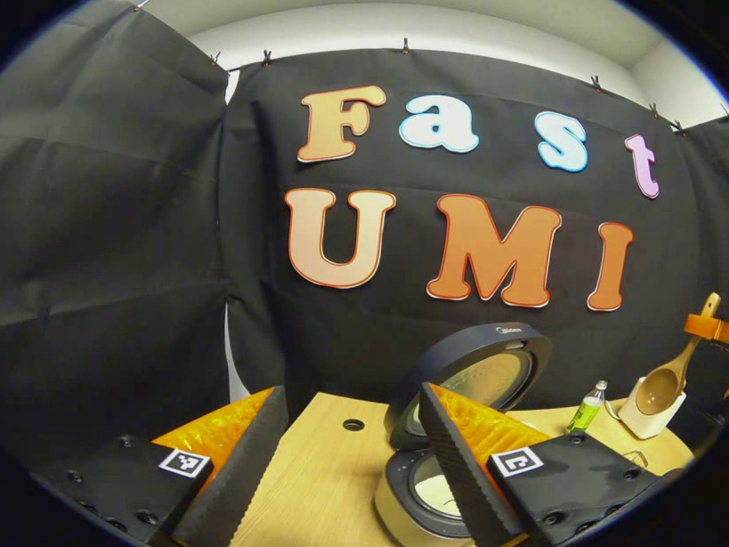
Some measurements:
Depth reading at the spot at column 305, row 420 (mm)? A rough figure will do.
Answer:
approximately 662mm
Q: distance between the spot at column 475, row 356 and the spot at column 419, row 469 (mm)? A rough figure will do.
Answer:
approximately 230mm
Please compute the straight-line distance between the spot at column 284, row 62 and the spot at column 442, row 346. Report lengths in mm. A rough figure will do.
Answer:
approximately 1209mm
How much distance separates the camera from the spot at column 419, row 469 (mm)? A rough figure will do.
Answer:
approximately 321mm
